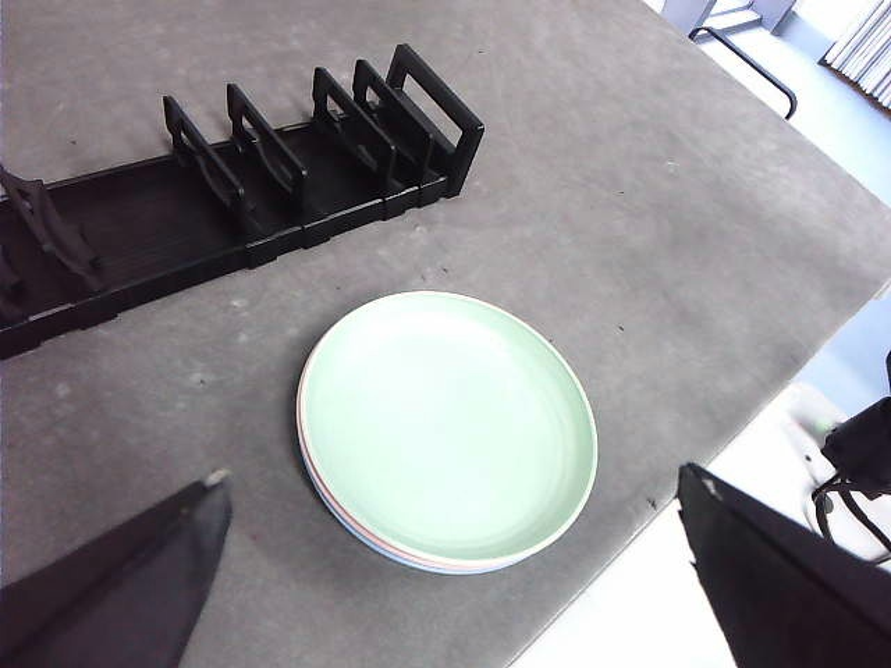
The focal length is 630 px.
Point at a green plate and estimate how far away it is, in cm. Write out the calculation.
Location: (447, 420)
Opposite edges: (325, 336), (572, 521)
Size in pixels = sqrt((572 - 325)^2 + (521 - 336)^2) = 309 px
True size: about 20.2 cm
Depth = focal length * true size / size in pixels = 630 * 20.2 / 309 = 41.2 cm
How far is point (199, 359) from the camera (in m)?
0.431
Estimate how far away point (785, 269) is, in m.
0.692
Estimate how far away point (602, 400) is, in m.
0.515
